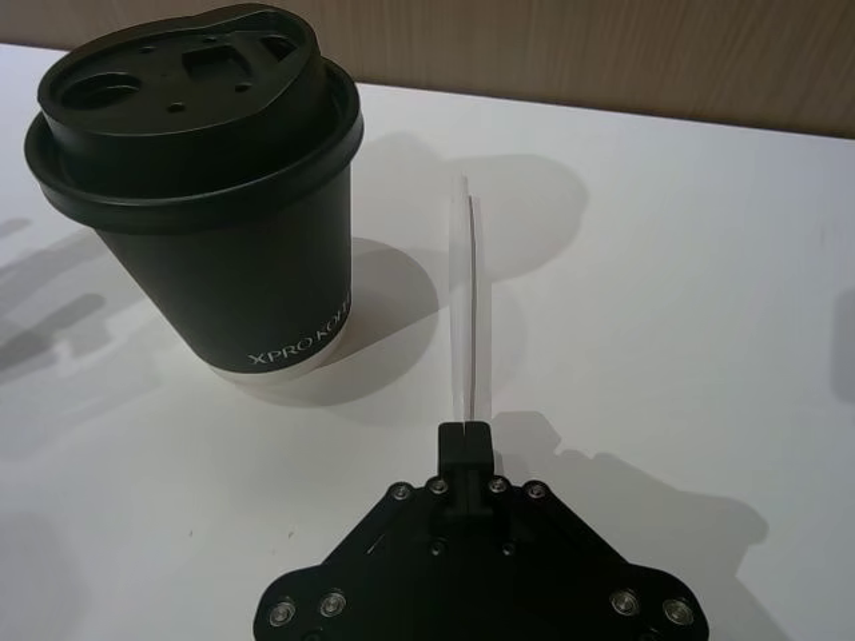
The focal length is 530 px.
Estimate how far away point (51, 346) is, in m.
0.214
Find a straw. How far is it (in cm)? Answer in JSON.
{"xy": [468, 309], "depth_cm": 23.0}
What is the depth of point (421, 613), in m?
0.102
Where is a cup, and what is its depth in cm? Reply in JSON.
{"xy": [215, 200], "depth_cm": 12.3}
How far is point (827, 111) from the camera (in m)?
0.310
